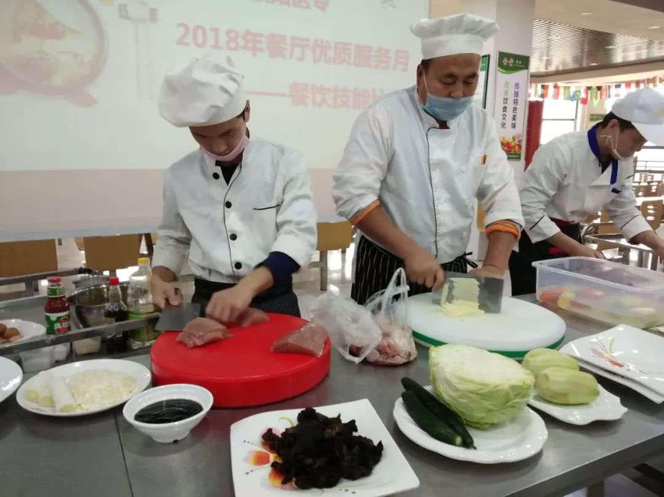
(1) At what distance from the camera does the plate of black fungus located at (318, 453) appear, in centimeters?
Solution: ~98.5 cm
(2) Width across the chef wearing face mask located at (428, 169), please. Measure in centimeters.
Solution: ~50.8 cm
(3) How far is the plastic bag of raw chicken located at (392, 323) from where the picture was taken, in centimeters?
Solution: ~147.3 cm
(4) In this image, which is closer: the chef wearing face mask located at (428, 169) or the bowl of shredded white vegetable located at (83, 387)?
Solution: the bowl of shredded white vegetable
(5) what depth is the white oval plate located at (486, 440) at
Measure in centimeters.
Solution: ~109.2 cm
